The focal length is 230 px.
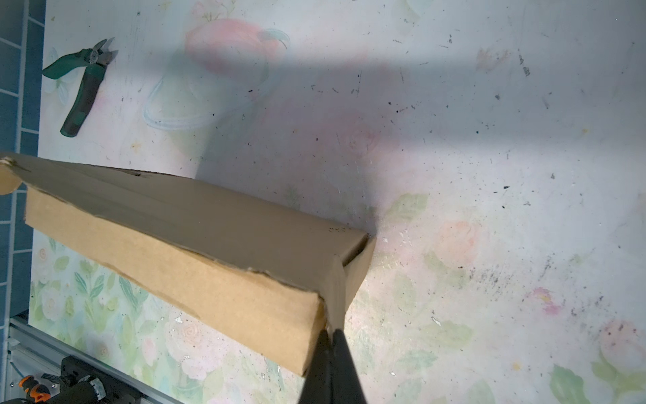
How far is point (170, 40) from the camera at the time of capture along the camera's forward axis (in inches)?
15.08

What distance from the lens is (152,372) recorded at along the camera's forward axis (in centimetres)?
38.2

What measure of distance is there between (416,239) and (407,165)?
0.08 metres

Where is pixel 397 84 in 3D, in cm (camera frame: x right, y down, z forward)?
(8.7, -12.7, 27.0)

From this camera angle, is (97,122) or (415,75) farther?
(97,122)

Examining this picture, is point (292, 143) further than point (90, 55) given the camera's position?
No

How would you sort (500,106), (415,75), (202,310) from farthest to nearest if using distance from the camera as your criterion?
(415,75), (500,106), (202,310)

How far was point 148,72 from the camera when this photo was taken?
0.40 m

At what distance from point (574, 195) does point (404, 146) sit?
16.5 centimetres

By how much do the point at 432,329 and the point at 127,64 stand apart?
60.5 centimetres

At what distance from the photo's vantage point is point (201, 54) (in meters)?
0.36

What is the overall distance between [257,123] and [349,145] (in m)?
0.14

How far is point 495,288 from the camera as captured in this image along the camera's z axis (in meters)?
0.23

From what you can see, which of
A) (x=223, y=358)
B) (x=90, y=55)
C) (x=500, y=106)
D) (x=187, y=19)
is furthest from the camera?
(x=90, y=55)

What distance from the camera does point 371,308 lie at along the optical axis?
0.27 m

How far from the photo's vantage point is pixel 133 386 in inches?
15.47

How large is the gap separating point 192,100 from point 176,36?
0.10 meters

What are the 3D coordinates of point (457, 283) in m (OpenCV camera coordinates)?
(0.148, 0.084, 0.243)

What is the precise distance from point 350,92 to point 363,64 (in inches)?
1.33

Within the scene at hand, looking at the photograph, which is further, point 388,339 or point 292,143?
point 292,143

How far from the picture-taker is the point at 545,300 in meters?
0.22

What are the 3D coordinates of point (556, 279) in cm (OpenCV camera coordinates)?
(23.1, 7.1, 21.6)

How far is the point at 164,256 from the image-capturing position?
136mm
